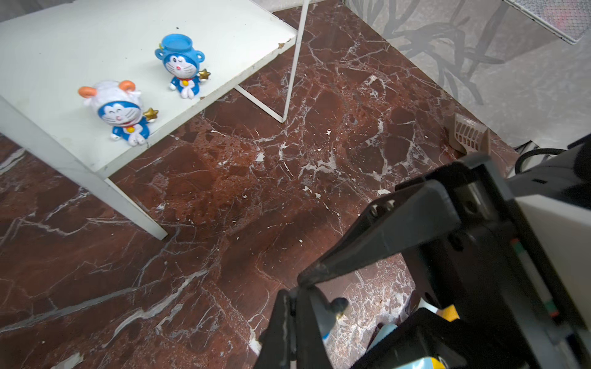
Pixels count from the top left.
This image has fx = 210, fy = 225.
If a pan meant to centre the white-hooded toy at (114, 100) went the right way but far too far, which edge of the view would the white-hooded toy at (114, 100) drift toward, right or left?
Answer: right
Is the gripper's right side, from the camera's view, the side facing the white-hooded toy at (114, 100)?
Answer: no
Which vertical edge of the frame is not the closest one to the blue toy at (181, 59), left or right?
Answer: right
